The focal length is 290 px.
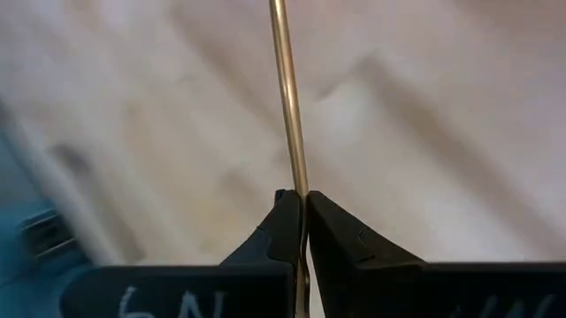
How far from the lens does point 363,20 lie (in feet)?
0.564

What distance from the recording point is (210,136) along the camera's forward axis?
246mm

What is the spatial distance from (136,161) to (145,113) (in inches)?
2.14

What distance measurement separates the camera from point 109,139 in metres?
0.311

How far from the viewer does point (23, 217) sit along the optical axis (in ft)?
1.248

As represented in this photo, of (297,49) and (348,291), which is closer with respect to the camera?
(348,291)

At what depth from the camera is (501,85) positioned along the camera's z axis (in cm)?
14.8

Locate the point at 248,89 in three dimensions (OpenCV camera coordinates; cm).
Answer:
(-2.5, -5.1, 21.9)

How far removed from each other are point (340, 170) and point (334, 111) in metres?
0.040

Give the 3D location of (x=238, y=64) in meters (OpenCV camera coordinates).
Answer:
(-0.033, -0.070, 0.218)

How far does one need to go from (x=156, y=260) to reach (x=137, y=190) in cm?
8.1

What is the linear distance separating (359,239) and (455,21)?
0.471 feet

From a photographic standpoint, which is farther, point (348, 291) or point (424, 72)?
point (424, 72)

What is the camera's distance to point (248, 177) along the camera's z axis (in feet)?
0.773

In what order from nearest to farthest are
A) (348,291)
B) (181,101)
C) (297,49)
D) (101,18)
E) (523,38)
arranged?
(348,291) → (523,38) → (297,49) → (181,101) → (101,18)

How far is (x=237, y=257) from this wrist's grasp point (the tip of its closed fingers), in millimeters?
52

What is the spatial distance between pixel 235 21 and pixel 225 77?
4.1 centimetres

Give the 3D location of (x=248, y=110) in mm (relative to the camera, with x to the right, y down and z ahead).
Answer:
(-26, -35, 223)

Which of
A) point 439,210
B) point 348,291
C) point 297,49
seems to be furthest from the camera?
point 297,49

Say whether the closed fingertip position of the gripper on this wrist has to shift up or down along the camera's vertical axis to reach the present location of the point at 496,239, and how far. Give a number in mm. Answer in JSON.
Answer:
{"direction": "down", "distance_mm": 29}

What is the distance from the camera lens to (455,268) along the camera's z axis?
0.036 m

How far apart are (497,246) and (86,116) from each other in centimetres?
39.3

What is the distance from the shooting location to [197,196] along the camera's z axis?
26.7cm

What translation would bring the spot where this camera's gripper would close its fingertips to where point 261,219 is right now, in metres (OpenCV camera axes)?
(-0.027, 0.034, 0.130)

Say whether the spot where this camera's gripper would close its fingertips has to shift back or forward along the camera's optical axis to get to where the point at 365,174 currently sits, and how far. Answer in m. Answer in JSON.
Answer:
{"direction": "forward", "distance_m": 0.082}

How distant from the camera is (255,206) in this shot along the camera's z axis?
0.239 metres

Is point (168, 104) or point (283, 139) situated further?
point (168, 104)
